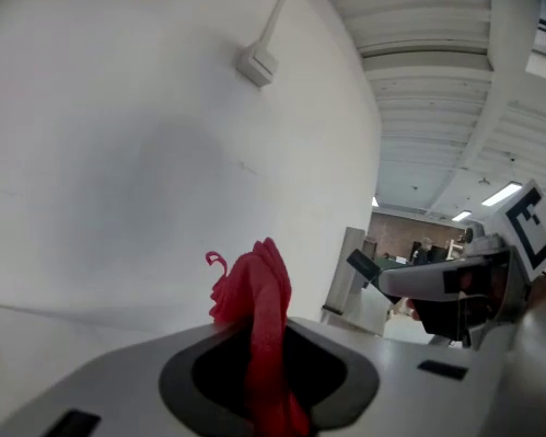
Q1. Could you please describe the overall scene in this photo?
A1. A wide-angle view shows a red cloth held up in front of a plain white wall, with dark gripper parts at the bottom edge. On the right, another gripper-like device with a black-and-white square marker is visible. Behind it, the room opens up under a white ceiling with bright lights.

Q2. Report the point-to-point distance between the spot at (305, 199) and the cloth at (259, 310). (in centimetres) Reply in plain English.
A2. My estimate is 56.1 cm.

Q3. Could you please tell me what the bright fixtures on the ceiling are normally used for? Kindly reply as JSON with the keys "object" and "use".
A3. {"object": "ceiling lights", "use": "lighting up a room"}

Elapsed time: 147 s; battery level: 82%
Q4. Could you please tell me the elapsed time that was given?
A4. 147 s

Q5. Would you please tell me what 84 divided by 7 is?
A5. 12

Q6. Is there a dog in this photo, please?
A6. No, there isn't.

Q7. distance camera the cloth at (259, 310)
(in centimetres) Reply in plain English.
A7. Approximately 8.2 cm.

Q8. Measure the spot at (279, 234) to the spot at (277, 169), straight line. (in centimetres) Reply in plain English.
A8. I'd say 20.1 cm.

